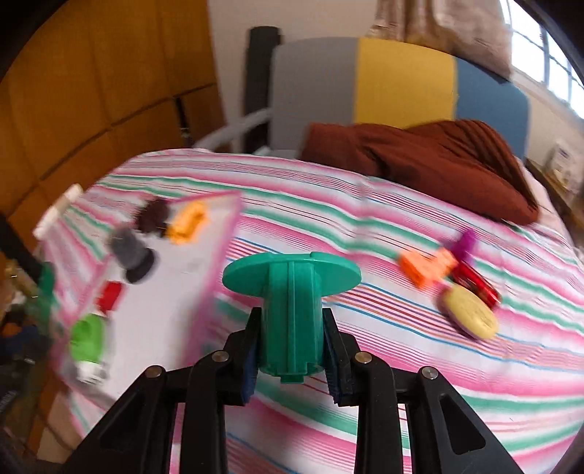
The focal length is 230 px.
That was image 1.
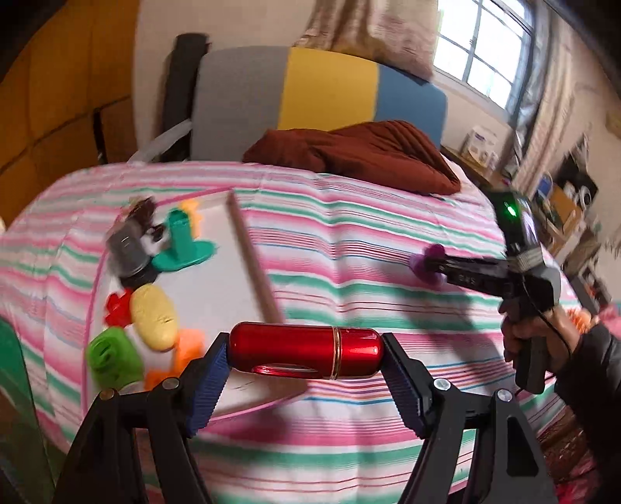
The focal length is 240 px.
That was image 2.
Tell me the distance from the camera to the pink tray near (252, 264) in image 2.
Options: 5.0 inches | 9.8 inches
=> 9.8 inches
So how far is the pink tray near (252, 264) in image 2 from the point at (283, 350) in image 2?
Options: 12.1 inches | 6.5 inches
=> 6.5 inches
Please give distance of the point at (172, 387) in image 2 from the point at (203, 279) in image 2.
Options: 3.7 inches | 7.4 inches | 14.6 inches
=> 7.4 inches
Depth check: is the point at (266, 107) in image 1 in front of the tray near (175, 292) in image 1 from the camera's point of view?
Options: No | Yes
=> No
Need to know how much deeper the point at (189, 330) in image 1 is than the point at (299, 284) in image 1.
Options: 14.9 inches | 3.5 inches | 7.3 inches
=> 3.5 inches
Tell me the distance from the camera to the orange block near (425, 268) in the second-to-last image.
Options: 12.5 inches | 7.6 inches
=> 7.6 inches
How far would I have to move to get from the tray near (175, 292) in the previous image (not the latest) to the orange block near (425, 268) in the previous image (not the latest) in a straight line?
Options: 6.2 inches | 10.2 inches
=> 10.2 inches
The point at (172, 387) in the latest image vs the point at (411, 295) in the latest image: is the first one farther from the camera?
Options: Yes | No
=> No
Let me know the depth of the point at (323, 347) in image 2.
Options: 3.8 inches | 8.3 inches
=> 3.8 inches
